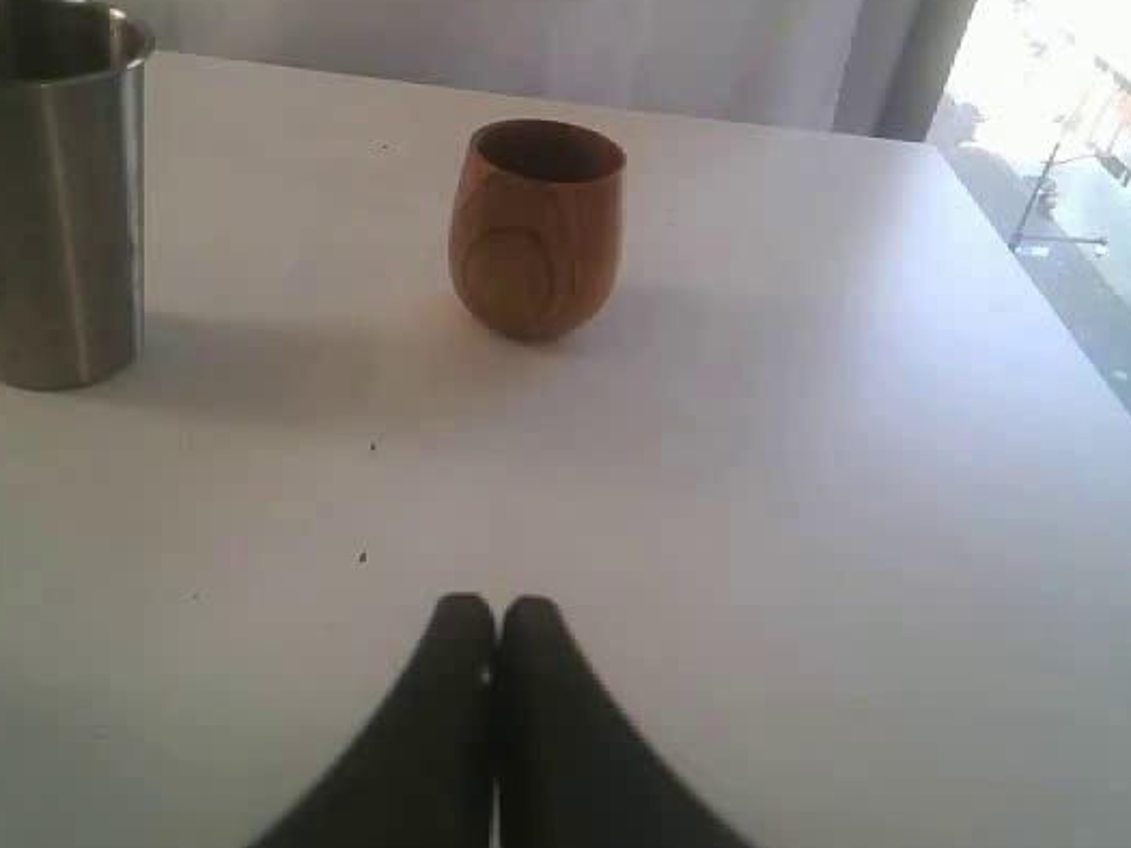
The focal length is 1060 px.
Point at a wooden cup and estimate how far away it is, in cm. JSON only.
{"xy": [537, 229], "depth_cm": 41.6}
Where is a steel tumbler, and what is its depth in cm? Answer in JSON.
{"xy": [16, 188], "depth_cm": 33.5}
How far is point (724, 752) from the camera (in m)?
0.300
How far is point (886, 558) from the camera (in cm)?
37.6
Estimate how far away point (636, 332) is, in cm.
48.6
